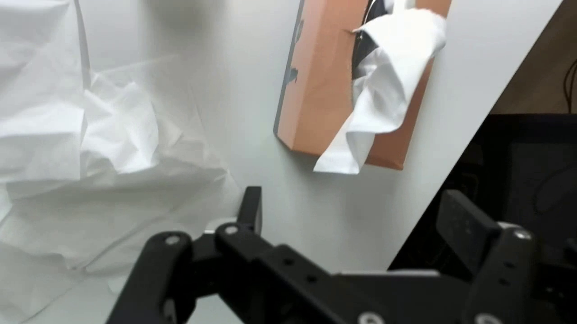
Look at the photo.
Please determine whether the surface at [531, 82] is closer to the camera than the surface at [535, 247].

No

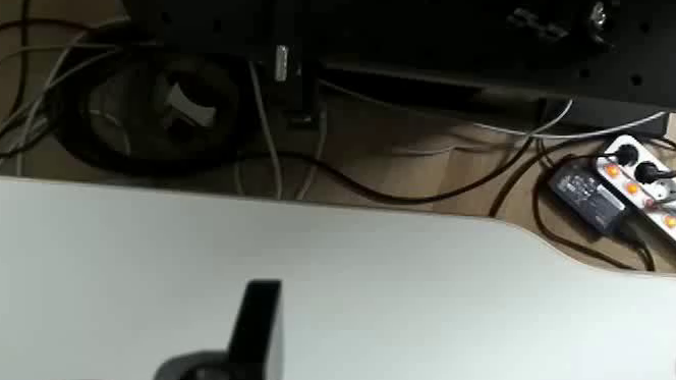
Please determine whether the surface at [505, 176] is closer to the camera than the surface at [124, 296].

No

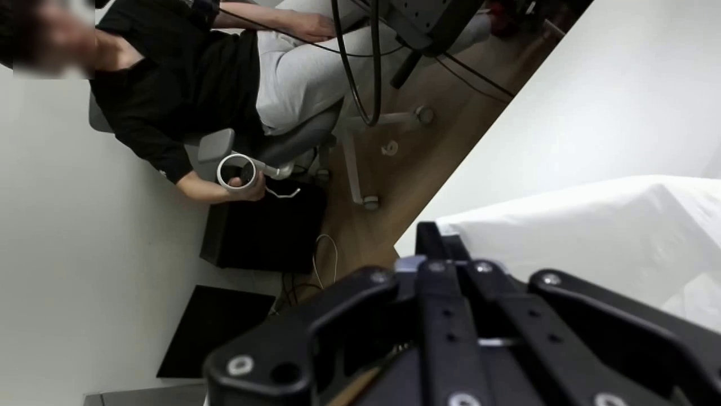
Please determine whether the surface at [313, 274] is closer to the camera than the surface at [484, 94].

No

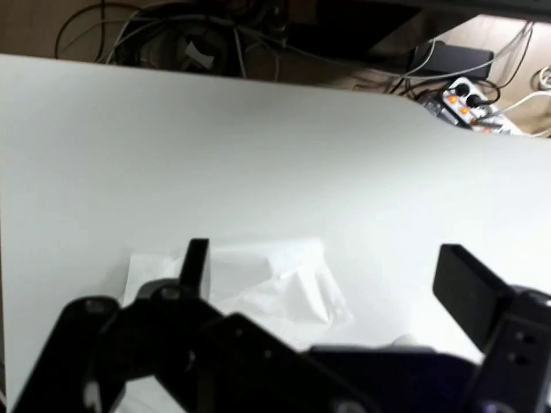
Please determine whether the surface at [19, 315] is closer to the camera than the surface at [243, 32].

Yes

